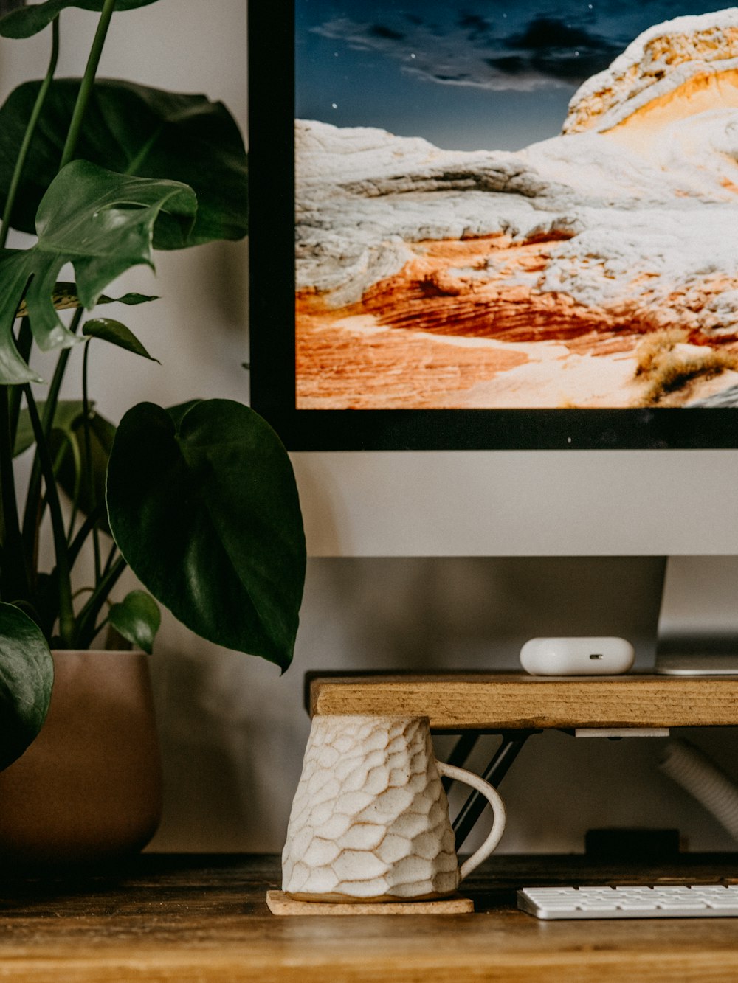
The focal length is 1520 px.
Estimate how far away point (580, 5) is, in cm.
91.3
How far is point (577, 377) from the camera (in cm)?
89.5
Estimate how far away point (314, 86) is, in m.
0.900
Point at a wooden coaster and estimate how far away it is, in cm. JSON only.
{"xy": [367, 908], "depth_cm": 73.3}
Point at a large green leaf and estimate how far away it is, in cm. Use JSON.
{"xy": [212, 521], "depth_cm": 81.6}
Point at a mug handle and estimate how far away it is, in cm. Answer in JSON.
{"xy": [495, 813], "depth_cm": 76.6}
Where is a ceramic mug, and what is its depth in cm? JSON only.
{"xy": [377, 815], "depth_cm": 74.6}
